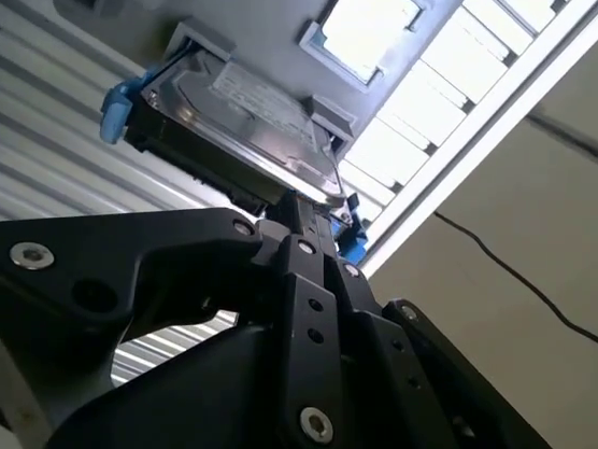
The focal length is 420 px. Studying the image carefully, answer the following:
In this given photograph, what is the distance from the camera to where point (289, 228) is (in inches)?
5.34

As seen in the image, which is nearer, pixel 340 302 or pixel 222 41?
pixel 340 302

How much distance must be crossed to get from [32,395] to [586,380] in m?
1.102

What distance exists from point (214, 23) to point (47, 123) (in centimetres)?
14.6

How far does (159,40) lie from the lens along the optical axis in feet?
0.914

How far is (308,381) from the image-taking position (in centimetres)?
6.9

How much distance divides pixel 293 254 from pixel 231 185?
0.237 feet

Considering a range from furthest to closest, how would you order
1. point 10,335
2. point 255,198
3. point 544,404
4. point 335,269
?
point 544,404 > point 255,198 > point 335,269 > point 10,335

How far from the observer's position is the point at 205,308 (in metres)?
0.105

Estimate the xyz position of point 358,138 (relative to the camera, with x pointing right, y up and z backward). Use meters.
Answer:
(0.045, 0.065, -0.325)

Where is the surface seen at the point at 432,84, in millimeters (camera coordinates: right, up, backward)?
(96, 100, -308)

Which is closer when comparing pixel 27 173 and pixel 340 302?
pixel 340 302

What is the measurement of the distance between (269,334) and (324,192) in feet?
0.354

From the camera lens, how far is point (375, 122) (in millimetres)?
319

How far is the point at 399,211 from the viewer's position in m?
0.361

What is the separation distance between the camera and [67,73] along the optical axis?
0.958ft

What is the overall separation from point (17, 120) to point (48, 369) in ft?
1.020

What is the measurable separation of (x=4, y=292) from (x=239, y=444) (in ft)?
0.137

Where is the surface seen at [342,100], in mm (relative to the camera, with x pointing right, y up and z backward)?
(31, 87, -301)

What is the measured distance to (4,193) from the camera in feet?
1.103

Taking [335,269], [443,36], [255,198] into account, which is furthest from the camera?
[443,36]

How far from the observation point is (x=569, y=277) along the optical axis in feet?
2.352

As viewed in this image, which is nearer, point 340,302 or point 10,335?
point 10,335
